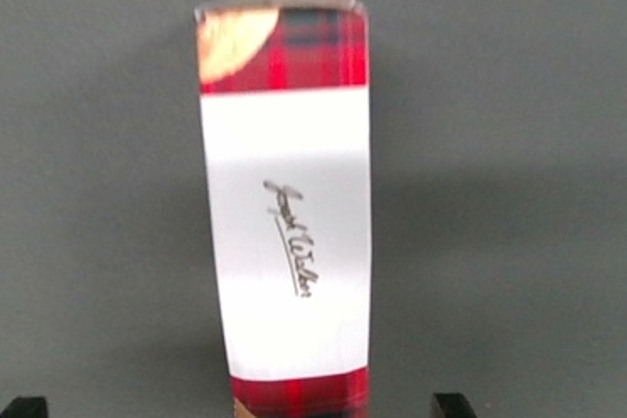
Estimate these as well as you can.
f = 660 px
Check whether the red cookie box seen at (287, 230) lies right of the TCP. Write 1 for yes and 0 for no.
1
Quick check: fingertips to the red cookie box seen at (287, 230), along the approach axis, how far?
0.009 m.
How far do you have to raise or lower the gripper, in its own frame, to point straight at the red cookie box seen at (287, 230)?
Up: 0.041 m.
